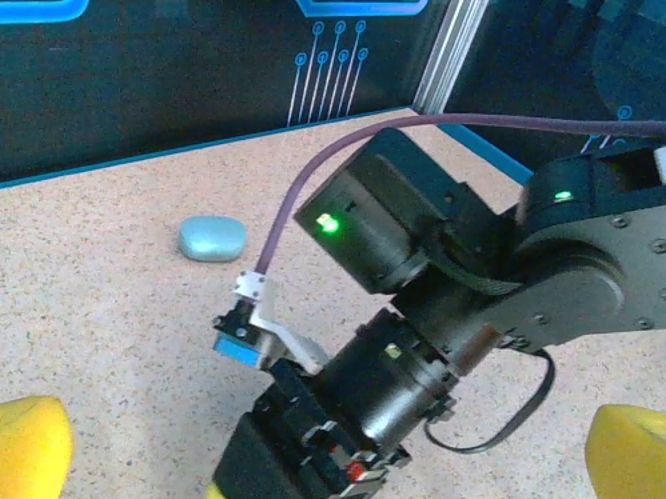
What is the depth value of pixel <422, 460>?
Roughly 37.4 cm from the viewpoint.
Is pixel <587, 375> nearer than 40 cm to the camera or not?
no
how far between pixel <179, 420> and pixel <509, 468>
About 24.1 cm.
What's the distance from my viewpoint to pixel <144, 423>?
The depth is 34.4 cm.
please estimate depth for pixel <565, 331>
It's roughly 21.5 cm from the lens.
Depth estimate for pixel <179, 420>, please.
That's 35.1 cm.
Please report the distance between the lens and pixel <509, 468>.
It's 38.6 cm away.
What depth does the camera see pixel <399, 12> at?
Somewhere near 71.0 cm.
